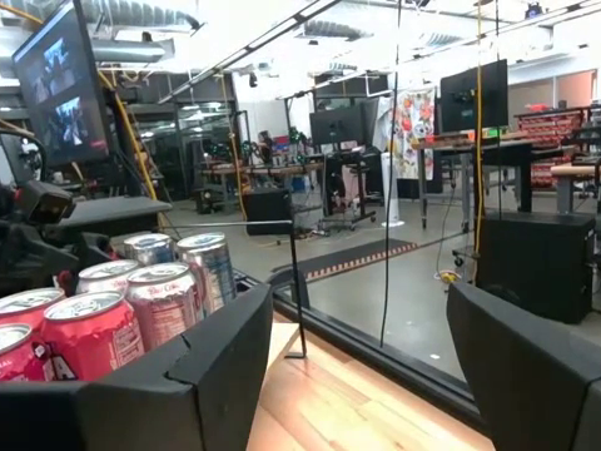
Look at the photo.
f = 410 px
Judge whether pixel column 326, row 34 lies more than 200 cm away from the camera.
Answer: Yes
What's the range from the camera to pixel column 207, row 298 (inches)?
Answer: 17.0
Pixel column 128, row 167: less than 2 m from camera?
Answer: Yes
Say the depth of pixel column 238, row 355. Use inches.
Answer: 3.0
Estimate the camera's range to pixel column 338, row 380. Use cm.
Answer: 46.5
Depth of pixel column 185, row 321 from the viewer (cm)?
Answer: 37.2
